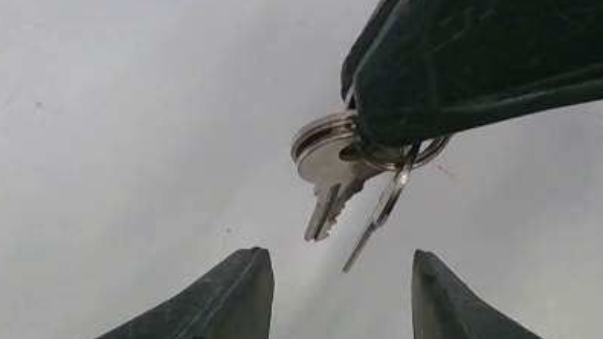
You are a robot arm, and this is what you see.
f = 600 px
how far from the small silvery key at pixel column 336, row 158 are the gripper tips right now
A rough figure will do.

~0.06 m

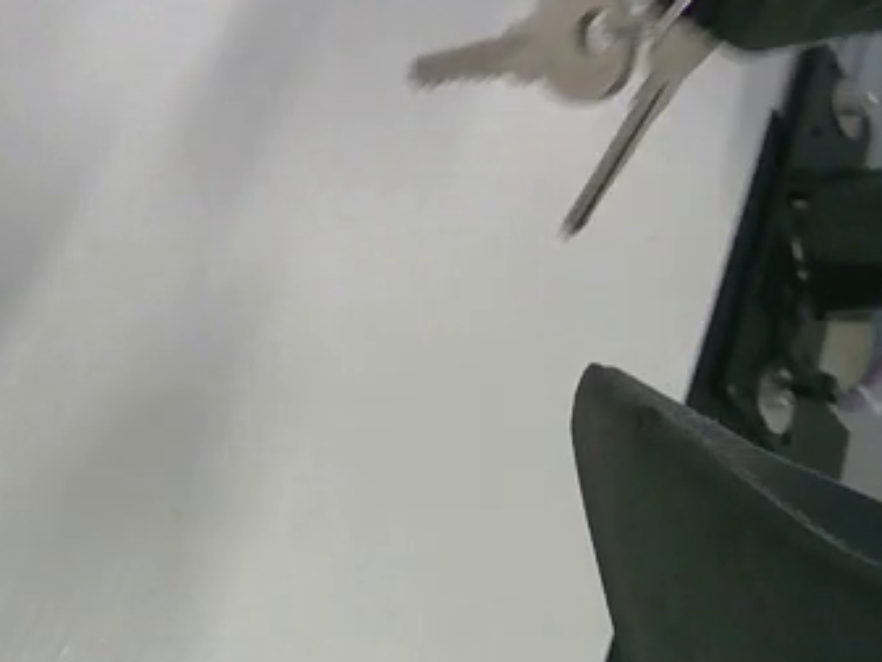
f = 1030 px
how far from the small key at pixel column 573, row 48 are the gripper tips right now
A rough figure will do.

~0.07 m

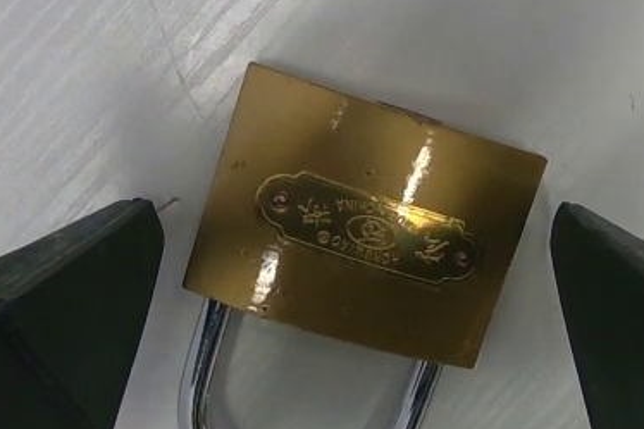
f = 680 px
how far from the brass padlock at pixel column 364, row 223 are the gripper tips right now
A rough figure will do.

~0.01 m

